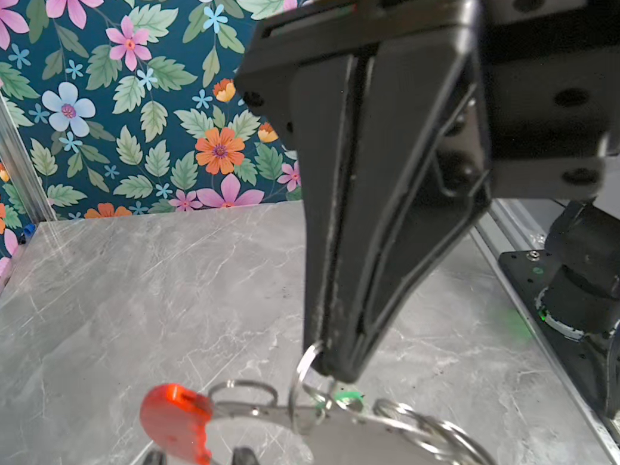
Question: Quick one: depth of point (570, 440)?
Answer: 44.7 centimetres.

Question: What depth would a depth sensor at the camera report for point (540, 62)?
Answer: 11.2 centimetres.

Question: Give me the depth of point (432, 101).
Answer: 9.8 centimetres.

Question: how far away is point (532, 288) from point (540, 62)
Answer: 52.0 centimetres.

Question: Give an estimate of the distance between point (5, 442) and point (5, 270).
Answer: 30.1 centimetres.

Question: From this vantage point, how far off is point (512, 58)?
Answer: 11.3 centimetres.

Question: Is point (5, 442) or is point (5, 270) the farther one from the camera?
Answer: Point (5, 270).

